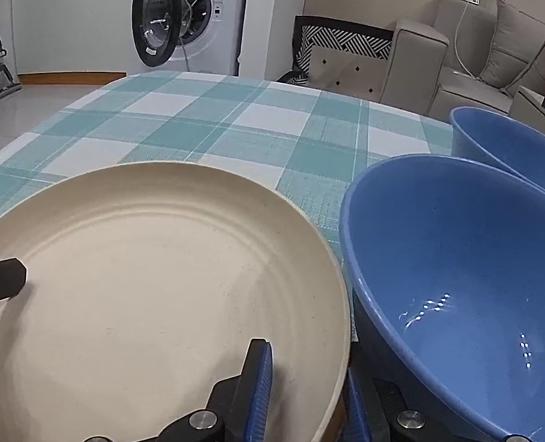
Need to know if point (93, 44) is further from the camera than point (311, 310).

yep

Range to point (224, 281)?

159 millimeters

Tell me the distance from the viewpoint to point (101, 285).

160 millimeters

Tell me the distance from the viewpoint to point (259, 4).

1361 millimeters

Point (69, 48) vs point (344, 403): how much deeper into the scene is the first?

1709 millimeters

